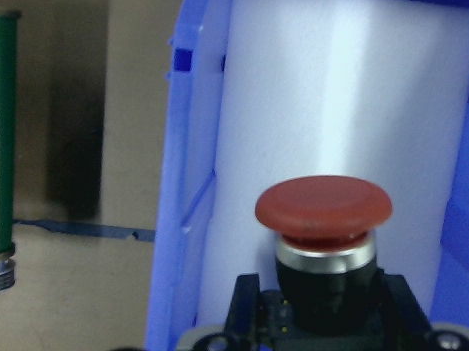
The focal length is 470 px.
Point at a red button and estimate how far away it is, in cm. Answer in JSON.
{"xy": [320, 212], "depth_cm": 13.4}
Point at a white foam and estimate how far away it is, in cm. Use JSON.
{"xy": [347, 84], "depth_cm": 33.0}
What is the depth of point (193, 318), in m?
0.33
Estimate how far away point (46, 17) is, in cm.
34.7
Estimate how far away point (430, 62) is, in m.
0.33
